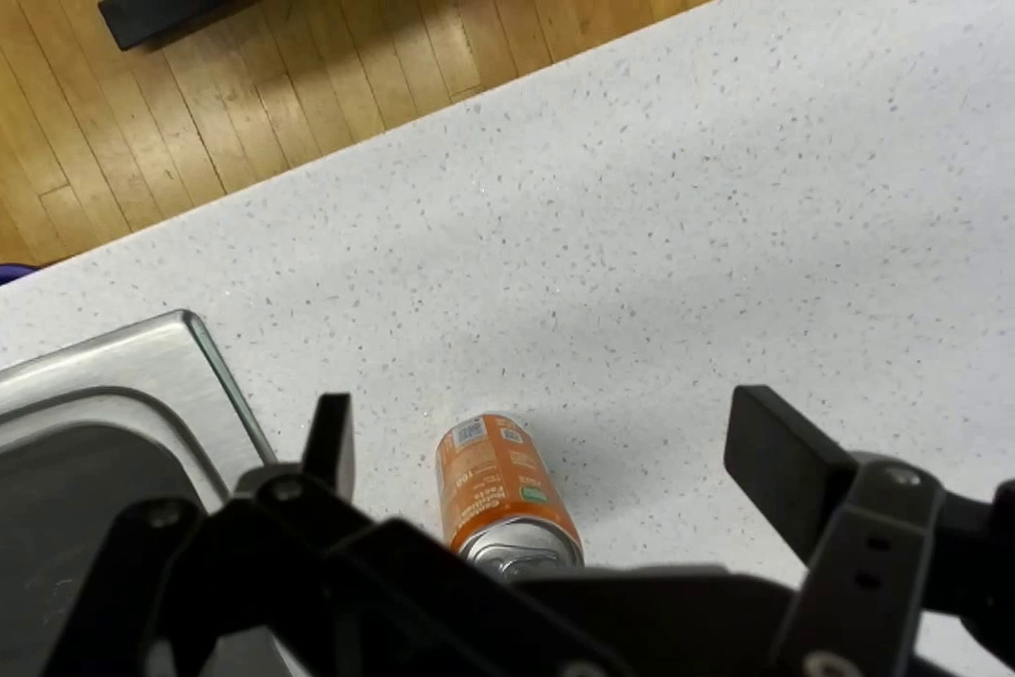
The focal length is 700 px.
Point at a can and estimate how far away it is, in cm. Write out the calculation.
Location: (493, 474)
Edge pixels: (444, 531), (551, 479)
Span in the image = sqrt((551 - 444)^2 + (531 - 479)^2) = 119 px
Physical span ≈ 5.4 cm
Distance = focal length * physical span / span in the image = 700 * 5.4 / 119 = 31.8 cm
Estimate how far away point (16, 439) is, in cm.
37.4
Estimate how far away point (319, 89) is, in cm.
114.5
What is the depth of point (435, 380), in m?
0.370
